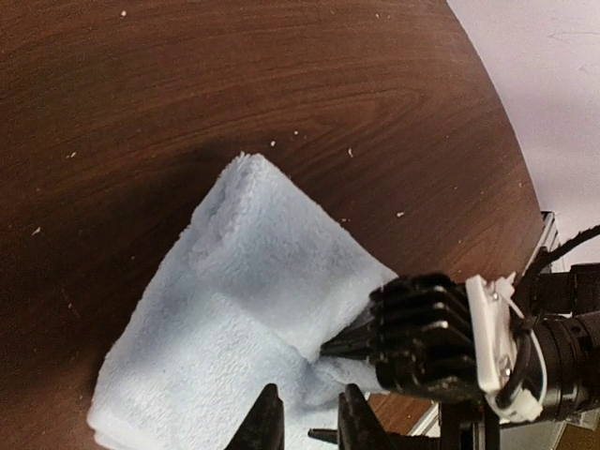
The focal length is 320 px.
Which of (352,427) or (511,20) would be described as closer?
(352,427)

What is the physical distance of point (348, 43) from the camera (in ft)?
0.861

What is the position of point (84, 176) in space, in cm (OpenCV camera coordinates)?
(-12.6, -3.3, 14.6)

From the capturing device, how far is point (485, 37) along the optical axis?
0.421 m

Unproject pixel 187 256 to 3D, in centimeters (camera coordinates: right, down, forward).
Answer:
(-6.3, 1.2, 15.7)

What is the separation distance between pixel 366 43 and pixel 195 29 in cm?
17.2

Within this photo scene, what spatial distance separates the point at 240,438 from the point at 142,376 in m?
0.102

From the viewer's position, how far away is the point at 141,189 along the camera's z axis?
16.2cm

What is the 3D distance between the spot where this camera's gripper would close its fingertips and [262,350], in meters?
0.084

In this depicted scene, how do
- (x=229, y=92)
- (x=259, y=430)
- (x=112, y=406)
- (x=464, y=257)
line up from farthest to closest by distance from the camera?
(x=464, y=257), (x=229, y=92), (x=112, y=406), (x=259, y=430)

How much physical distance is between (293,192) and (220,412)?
0.131 m

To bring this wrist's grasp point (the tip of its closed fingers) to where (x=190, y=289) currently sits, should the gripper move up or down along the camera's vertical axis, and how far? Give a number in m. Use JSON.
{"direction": "up", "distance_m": 0.024}

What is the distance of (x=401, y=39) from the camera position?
0.310 metres

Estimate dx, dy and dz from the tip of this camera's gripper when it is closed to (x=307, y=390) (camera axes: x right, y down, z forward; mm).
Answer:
(-1, 46, 91)

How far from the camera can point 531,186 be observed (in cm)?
44.9

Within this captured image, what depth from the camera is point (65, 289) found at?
5.28 inches

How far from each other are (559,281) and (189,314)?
18.35 inches

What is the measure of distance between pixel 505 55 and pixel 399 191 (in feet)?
1.345

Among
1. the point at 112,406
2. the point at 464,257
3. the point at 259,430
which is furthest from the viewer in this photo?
the point at 464,257

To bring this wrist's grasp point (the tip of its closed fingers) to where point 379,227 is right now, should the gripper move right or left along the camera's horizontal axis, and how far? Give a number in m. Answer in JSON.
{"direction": "right", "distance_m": 0.056}

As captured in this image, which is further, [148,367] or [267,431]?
[148,367]

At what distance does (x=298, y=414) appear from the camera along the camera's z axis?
17.7 centimetres

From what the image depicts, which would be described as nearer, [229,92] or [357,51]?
[229,92]

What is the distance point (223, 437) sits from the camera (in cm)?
15.3

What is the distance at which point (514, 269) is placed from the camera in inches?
14.70

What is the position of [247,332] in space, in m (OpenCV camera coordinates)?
(-0.034, 0.055, 0.168)
